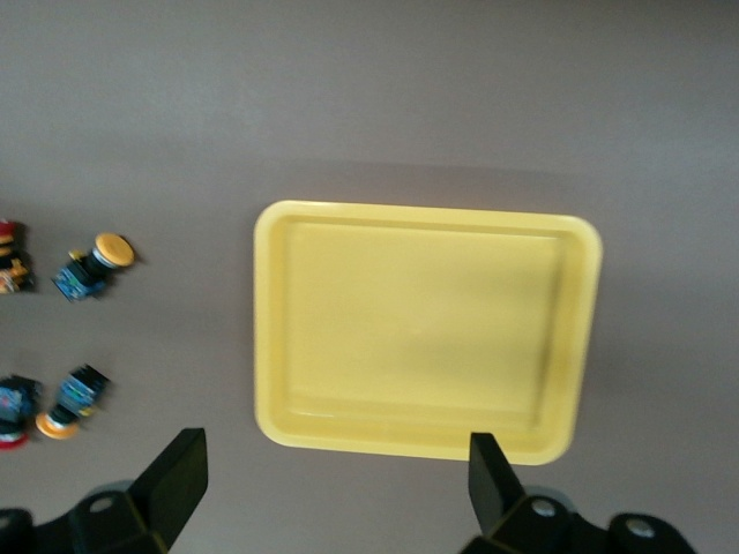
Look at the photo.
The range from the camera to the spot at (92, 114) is 45 cm.
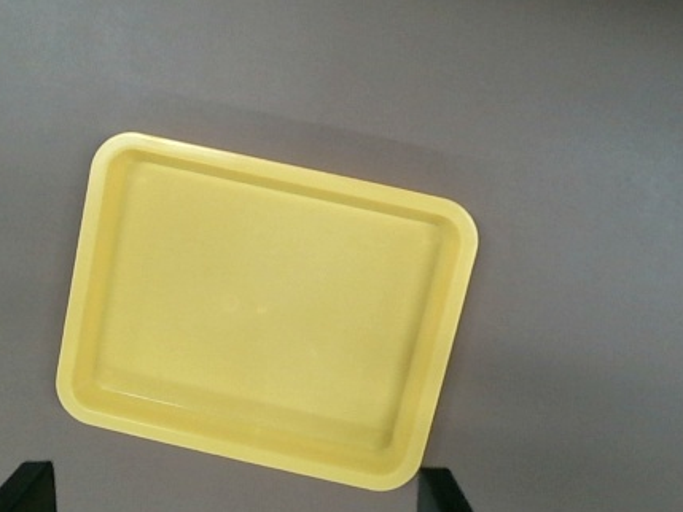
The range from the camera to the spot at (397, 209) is 54 cm.
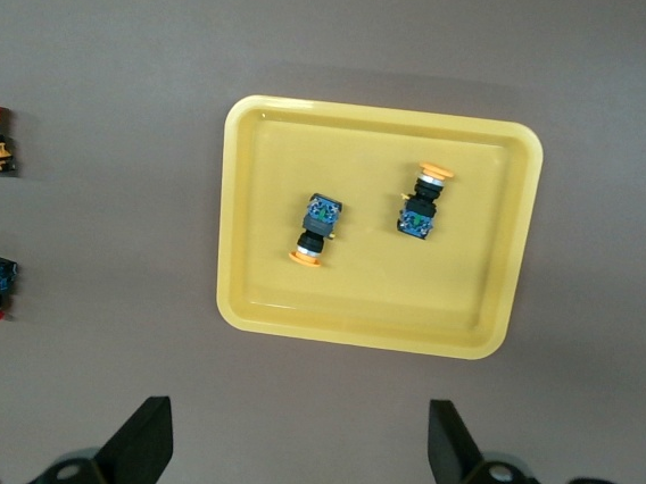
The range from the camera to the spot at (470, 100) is 47 cm.
